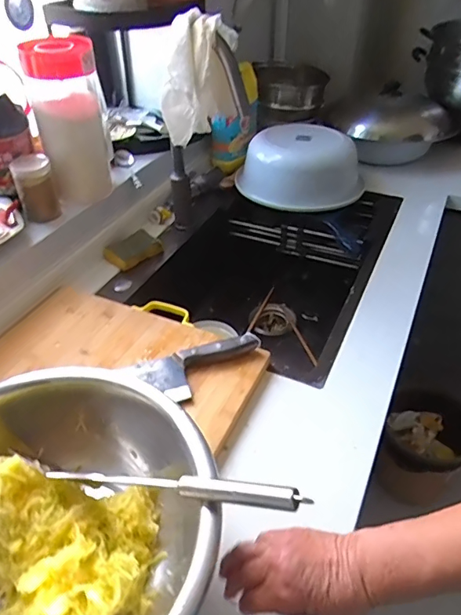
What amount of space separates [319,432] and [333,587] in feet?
0.811

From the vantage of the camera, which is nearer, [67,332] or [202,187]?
[67,332]

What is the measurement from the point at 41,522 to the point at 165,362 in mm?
277

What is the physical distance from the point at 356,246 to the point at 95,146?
555 millimetres

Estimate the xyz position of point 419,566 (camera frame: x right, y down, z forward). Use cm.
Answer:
(14.7, 20.2, 37.0)

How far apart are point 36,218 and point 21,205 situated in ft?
0.110

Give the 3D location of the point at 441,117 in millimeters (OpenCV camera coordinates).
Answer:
(550, -497, 1239)

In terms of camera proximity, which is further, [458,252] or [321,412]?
[458,252]

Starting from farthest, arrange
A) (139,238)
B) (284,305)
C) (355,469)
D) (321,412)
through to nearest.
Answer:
(284,305)
(139,238)
(321,412)
(355,469)

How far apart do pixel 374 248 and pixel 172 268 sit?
1.517 feet

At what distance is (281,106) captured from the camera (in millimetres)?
1285

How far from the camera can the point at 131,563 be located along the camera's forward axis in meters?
0.446

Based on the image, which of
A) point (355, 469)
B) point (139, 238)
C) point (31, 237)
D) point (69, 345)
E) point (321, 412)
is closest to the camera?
point (355, 469)

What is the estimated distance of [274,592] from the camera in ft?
1.312

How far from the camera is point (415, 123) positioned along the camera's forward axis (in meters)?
1.252

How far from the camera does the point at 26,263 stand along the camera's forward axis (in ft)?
2.637

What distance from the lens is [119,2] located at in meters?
0.900

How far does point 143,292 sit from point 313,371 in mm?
538

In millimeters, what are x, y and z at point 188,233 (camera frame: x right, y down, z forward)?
(-94, -166, 1061)

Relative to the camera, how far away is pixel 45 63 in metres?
0.751

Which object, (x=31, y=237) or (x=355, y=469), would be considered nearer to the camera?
(x=355, y=469)

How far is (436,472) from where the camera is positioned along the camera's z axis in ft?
4.053

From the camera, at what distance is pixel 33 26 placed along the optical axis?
0.955 meters
